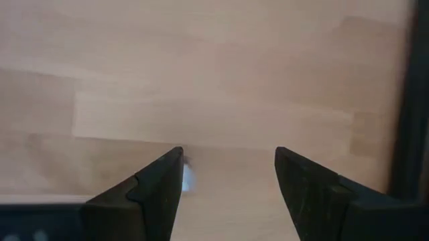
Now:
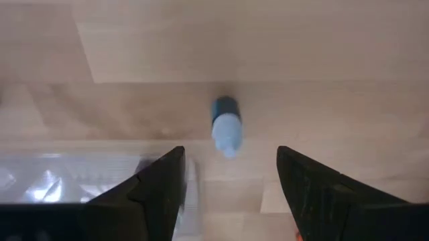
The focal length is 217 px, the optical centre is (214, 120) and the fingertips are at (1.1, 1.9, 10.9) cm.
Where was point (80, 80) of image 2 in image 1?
[59, 133]
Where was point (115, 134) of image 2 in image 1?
[70, 187]
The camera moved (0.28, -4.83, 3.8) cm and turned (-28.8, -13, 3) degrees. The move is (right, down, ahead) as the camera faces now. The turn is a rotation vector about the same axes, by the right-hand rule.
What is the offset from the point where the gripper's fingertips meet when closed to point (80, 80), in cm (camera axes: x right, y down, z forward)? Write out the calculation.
Same point in image 1: (59, 133)
Lens distortion: small
With the camera's turn undone = (59, 133) rotated by (28.8, 13, -3) degrees = (113, 30)
Shift in y = 30 - 80 = -50 px
Pixels from centre = 30 - 120 = -90 px
Depth = (focal length × move down - pixels from centre × move ahead) / shift = (217 × (-4.83) - (-90) × 3.8) / (-50) = (-1048.11 - (-342)) / (-50) = -706.11 / (-50) = 14.1 cm
Right of the camera = (x - centre x) × depth / focal length = (80 - 214) × 14.1 / 217 = -8.7 cm
Down from the camera = (y - centre y) × depth / focal length = (80 - 120) × 14.1 / 217 = -2.6 cm
From the fingertips = (right, down, depth) - fingertips = (-8.7, -2.6, 14.1) - (1.1, 1.9, 10.9) = (-9.8, -4.5, 3.2) cm
If I closed now, would that point be between the fingertips? no
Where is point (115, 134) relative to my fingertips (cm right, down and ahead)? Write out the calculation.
Same point in image 1: (70, 187)
Lens distortion: small
With the camera's turn undone = (70, 187) rotated by (28.8, 13, -3) degrees = (136, 79)
Shift in y = 79 - 134 = -55 px
Pixels from centre = 79 - 120 = -41 px
Depth = (focal length × move down - pixels from centre × move ahead) / shift = (217 × (-4.83) - (-41) × 3.8) / (-55) = (-1048.11 - (-155.8)) / (-55) = -892.31 / (-55) = 16.2 cm
Right of the camera = (x - centre x) × depth / focal length = (115 - 214) × 16.2 / 217 = -7.4 cm
Down from the camera = (y - centre y) × depth / focal length = (134 - 120) × 16.2 / 217 = 1.0 cm
From the fingertips = (right, down, depth) - fingertips = (-7.4, 1.0, 16.2) - (1.1, 1.9, 10.9) = (-8.5, -0.9, 5.3) cm
If I closed now, would that point be between the fingertips? no
